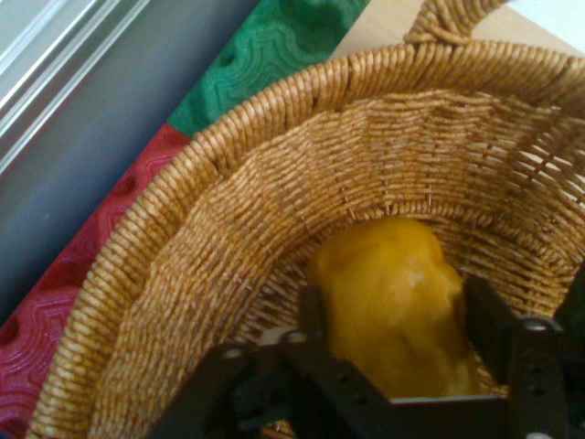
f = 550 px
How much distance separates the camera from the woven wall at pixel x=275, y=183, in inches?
8.6

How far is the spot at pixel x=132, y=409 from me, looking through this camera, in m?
0.192

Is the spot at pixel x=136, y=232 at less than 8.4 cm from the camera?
No.

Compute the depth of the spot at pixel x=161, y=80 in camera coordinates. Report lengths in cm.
55.0

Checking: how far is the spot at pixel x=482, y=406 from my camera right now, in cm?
11.1

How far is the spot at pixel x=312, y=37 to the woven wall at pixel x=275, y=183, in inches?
13.9

